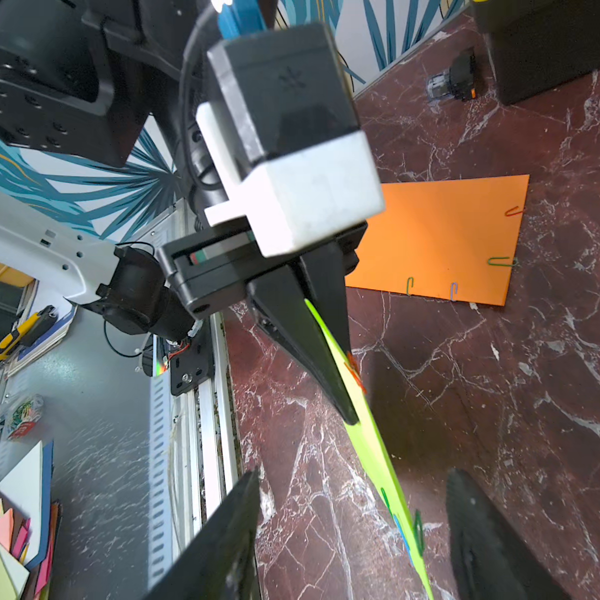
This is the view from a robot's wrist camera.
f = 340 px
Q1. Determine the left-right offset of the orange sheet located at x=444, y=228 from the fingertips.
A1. The side-to-side move that centers the gripper on the orange sheet located at x=444, y=228 is 10.6 cm to the right.

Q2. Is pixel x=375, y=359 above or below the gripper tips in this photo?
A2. In the photo, pixel x=375, y=359 is above the gripper tips.

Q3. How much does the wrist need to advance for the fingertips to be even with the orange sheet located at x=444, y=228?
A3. Along where the gripper points, the separation between its tips and the orange sheet located at x=444, y=228 is 32.1 cm.

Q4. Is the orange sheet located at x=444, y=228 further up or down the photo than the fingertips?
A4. In the photo, the orange sheet located at x=444, y=228 appears further up.

